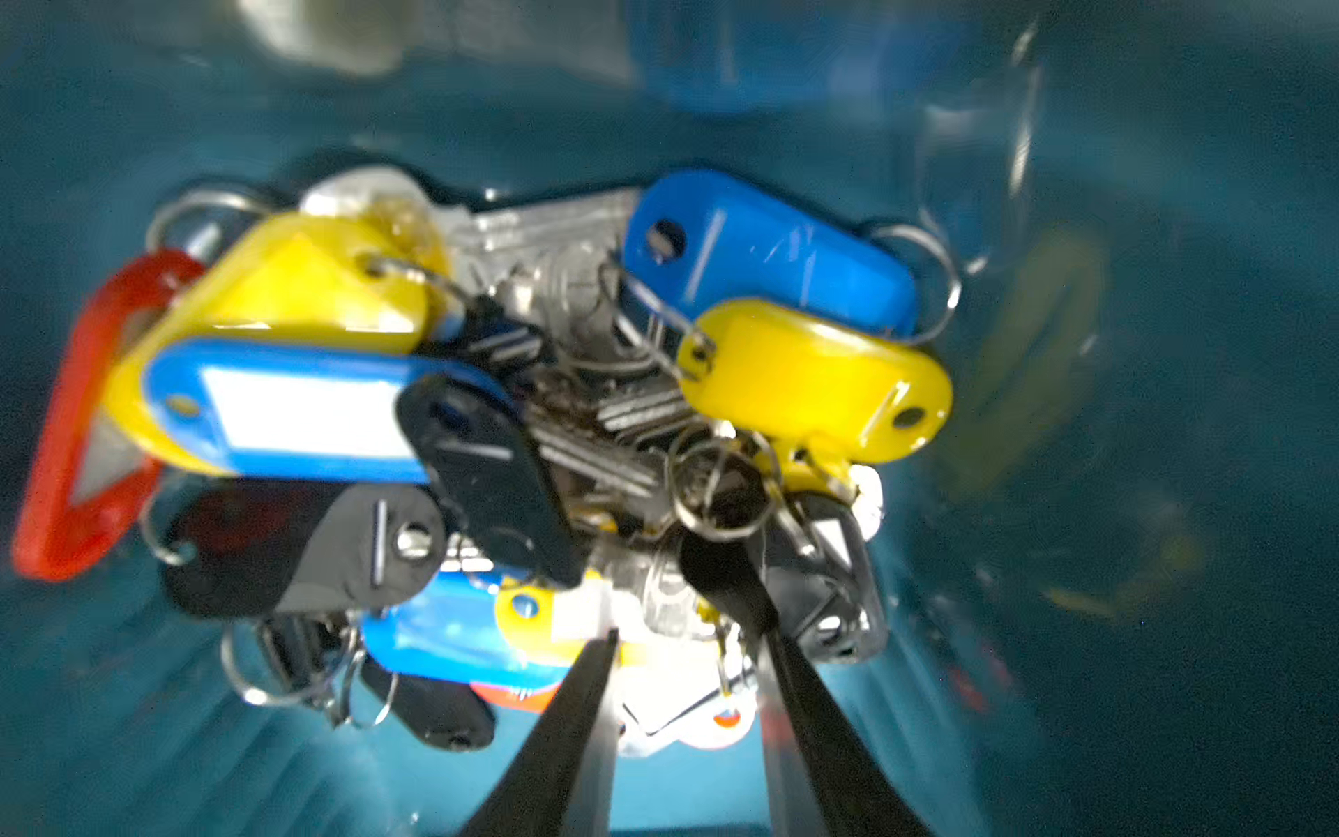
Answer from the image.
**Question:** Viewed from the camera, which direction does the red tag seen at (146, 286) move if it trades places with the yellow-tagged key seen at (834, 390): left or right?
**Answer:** right

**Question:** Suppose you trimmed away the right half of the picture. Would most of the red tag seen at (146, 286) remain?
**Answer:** yes

